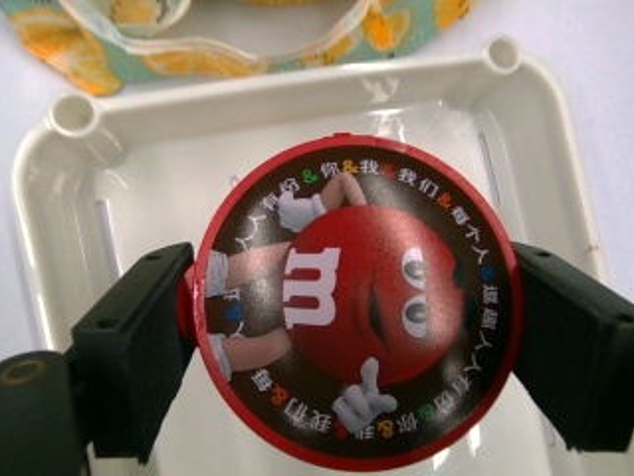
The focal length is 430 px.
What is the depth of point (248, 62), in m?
0.159
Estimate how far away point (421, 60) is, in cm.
16.5
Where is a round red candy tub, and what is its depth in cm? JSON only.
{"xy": [353, 302], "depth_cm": 8.2}
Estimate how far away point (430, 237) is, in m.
0.083
